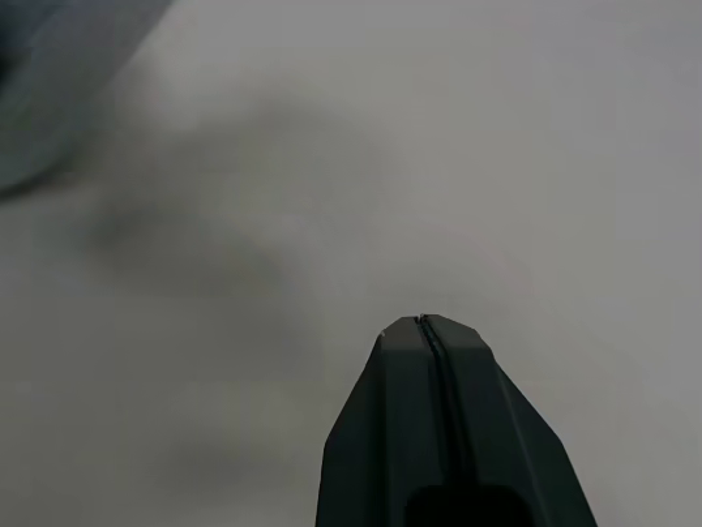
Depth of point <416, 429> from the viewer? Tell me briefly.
The camera sees point <416, 429> at a depth of 6 centimeters.
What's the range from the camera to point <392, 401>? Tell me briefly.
The image puts point <392, 401> at a depth of 7 centimeters.
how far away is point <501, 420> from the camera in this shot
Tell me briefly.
The camera depth at point <501, 420> is 6 centimeters.
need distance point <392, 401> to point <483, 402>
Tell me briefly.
The estimated distance from point <483, 402> to point <392, 401> is 1 centimeter.
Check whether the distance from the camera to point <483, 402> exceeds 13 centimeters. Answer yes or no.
no
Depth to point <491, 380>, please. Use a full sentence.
Relative to the camera, point <491, 380> sits at a depth of 7 centimeters.
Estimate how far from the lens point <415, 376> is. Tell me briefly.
Point <415, 376> has a depth from the camera of 7 centimeters.
